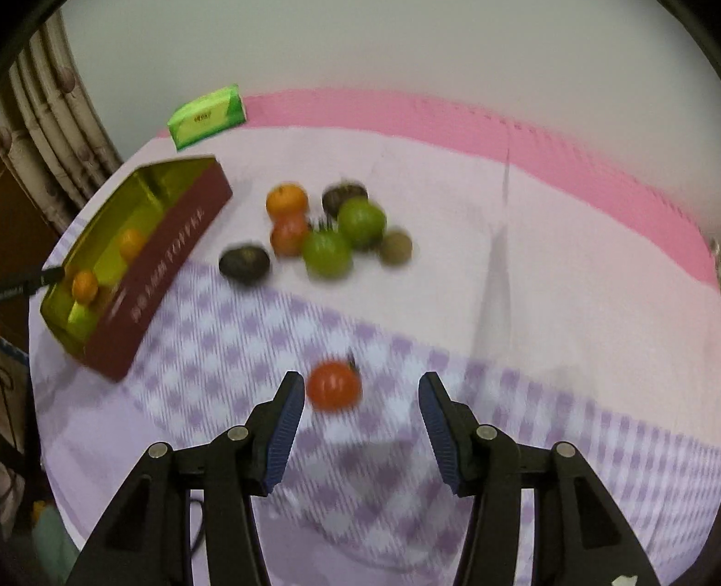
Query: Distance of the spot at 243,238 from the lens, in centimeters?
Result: Maybe 23 cm.
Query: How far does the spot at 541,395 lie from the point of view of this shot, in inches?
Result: Estimated at 6 in.
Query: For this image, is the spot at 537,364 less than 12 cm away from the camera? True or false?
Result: False
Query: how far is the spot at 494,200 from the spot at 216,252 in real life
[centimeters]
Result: I get 26 cm.
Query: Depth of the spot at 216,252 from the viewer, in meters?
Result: Roughly 0.23 m.
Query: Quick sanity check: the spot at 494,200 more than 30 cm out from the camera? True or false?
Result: False
